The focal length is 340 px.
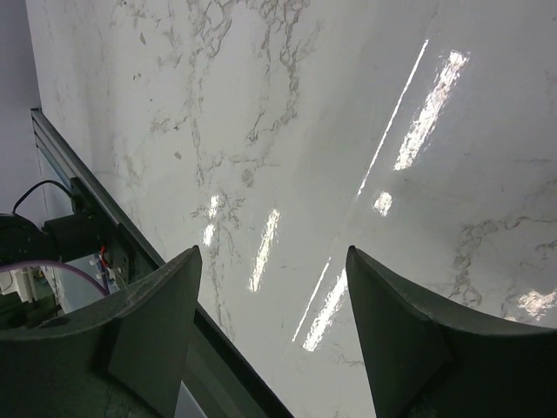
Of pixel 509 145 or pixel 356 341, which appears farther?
pixel 356 341

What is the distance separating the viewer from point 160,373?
9.8 centimetres

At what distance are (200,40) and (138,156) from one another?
164mm

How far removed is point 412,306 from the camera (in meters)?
0.084

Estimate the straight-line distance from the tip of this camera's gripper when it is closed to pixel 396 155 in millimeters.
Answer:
76

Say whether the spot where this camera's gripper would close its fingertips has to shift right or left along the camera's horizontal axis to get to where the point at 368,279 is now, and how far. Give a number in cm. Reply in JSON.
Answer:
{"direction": "right", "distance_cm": 3.3}

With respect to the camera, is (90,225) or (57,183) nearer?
(90,225)

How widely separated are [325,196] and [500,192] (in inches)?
3.47

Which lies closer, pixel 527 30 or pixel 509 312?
pixel 527 30

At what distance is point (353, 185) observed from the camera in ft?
0.599

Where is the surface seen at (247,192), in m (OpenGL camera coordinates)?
(-0.021, 0.012, -0.247)

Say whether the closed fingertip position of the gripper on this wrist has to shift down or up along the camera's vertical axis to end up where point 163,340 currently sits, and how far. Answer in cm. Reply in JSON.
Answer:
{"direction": "down", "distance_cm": 1.8}

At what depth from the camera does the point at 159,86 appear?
0.964 feet

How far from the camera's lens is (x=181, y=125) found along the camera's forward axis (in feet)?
0.937

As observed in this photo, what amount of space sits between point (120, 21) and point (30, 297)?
1382mm

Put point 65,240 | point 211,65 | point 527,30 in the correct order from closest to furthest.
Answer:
point 527,30
point 211,65
point 65,240

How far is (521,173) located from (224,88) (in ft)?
0.596

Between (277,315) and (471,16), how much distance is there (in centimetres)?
21.6

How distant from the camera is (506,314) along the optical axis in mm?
145

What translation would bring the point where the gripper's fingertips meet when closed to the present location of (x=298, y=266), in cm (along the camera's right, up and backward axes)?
(1.7, -1.8, -8.1)

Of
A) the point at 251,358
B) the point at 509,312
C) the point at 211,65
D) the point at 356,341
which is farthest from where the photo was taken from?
the point at 251,358

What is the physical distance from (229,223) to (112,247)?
272 mm

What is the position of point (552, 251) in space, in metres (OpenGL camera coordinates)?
(0.105, -0.016, -0.128)

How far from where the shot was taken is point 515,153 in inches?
5.05

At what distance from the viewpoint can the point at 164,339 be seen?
0.101 meters

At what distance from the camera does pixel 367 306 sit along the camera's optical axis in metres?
0.116

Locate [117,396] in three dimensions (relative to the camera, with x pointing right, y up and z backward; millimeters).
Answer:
(-34, -40, -73)
